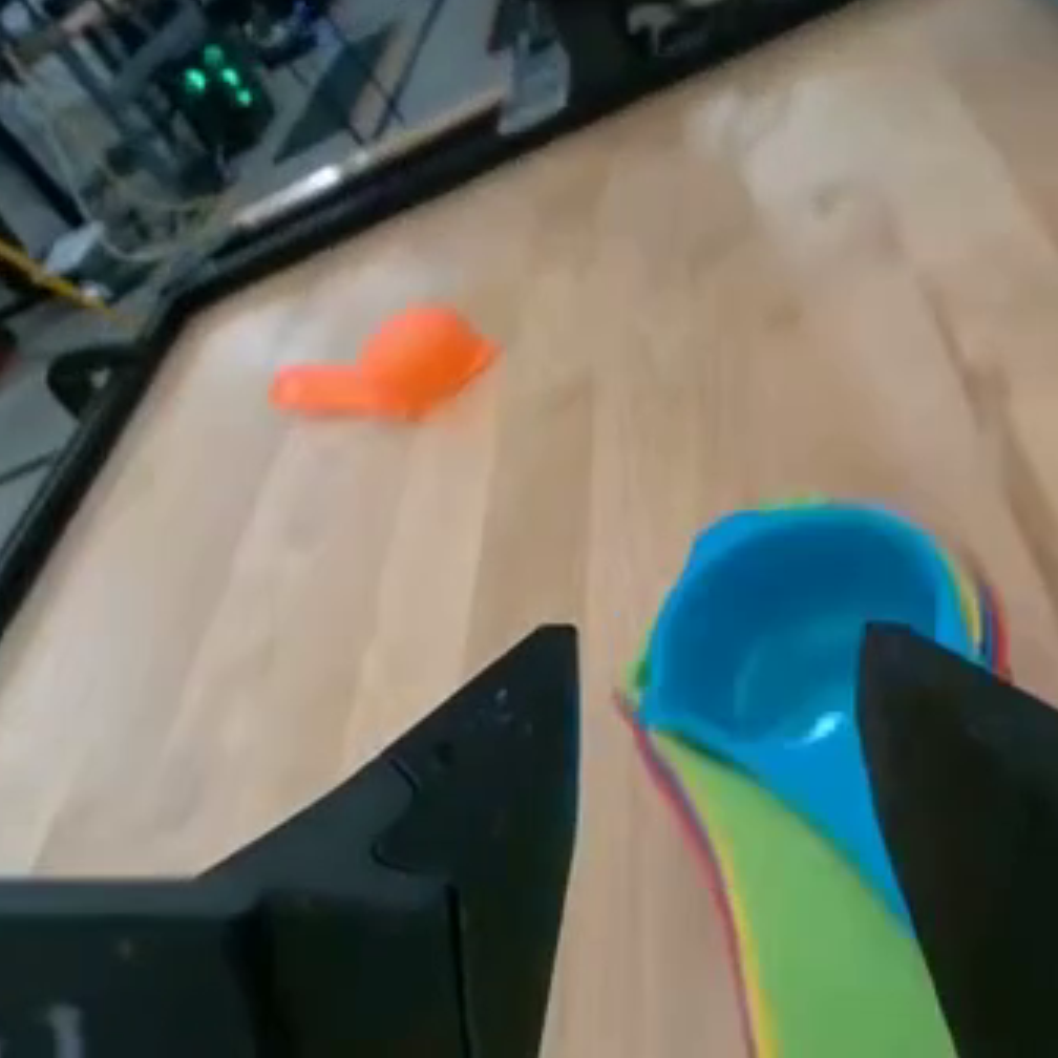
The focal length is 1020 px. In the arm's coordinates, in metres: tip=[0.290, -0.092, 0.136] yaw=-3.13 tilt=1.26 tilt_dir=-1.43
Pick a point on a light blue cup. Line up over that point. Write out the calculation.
Light blue cup: pixel (820, 571)
Spot straight below the gripper: below the image
Error right in the image ~ 0.004 m
Error up in the image ~ 0.103 m
Image right, in the arm's axes = (cos(yaw), sin(yaw)) = (cos(-3.13), sin(-3.13)) = (-1.000, -0.012)
Image up, in the arm's axes = (-sin(yaw), cos(yaw)) = (0.012, -1.000)
Move = error right * image right + error up * image up = 0.004 * (-1.000, -0.012) + 0.103 * (0.012, -1.000) = (-0.003, -0.103) m
Goal = tip + move = (0.290, -0.092) + (-0.003, -0.103) = (0.287, -0.195) m
Length of the move = sqrt((-0.003)**2 + (-0.103)**2) = 0.103 m
Lined up to begin with (within 0.02 m)? 0.103 >= 0.02, so no
